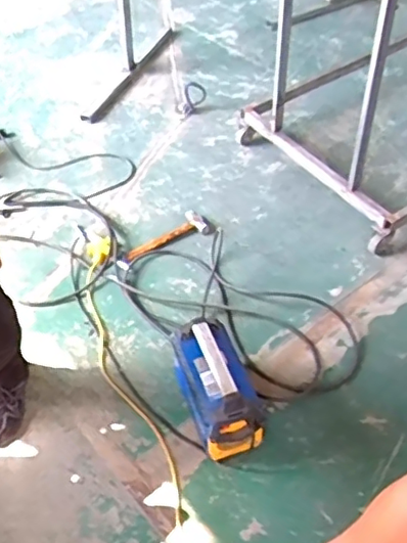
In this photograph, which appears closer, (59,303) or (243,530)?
(243,530)

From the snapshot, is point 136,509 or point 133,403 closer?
point 136,509

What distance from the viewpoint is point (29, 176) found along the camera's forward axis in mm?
2603

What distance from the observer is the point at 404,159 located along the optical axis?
2733 millimetres

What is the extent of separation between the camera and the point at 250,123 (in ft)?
8.878

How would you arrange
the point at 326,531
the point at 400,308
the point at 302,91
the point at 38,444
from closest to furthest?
the point at 326,531, the point at 38,444, the point at 400,308, the point at 302,91

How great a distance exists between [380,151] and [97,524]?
1954 millimetres

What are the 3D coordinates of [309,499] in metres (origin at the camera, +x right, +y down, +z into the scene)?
(0.267, 0.577, 1.601)

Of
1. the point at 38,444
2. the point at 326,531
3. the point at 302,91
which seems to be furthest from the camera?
the point at 302,91

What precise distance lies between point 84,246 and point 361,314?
991 mm

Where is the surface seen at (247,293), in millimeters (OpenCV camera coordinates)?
(147, 75, 2084)

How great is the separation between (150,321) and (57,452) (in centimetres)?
51.6

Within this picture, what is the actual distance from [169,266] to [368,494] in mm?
973

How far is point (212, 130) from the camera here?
2.873 meters

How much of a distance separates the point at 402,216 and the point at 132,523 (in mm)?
1307

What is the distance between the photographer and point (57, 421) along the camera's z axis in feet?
5.773

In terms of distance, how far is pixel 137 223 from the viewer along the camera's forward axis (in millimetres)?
2394

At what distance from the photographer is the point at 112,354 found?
194.9 cm

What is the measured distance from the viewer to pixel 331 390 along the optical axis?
1.818 meters

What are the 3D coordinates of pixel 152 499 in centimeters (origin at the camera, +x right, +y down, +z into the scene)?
(-13.0, 58.4, 160.2)

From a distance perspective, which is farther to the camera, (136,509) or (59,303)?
(59,303)

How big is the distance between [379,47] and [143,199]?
0.994m

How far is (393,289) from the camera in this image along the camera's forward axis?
209.8 centimetres
